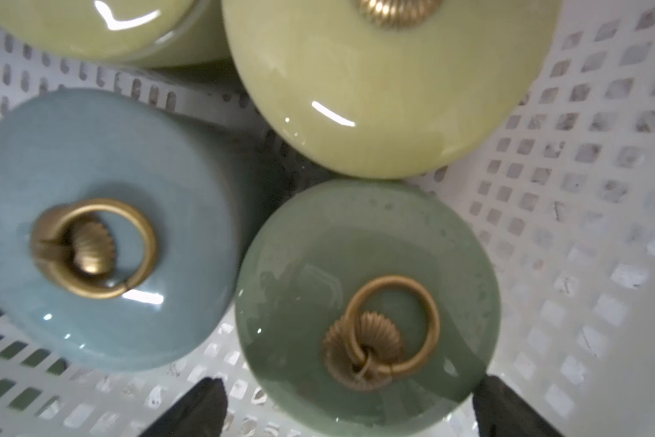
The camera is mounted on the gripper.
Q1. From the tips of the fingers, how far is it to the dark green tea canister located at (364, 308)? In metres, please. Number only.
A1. 0.037

